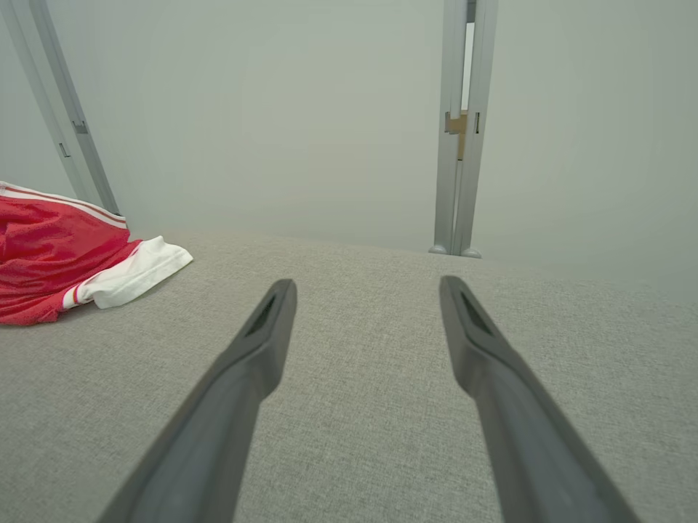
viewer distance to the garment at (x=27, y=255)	15 inches.
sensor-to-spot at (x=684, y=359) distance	10 inches.
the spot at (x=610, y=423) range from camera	9 inches.
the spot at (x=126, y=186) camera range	41 inches.
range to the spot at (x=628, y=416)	9 inches.
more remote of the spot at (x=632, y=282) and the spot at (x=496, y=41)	The spot at (x=496, y=41).
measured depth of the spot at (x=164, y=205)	40 inches.
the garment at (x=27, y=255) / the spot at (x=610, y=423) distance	21 inches.
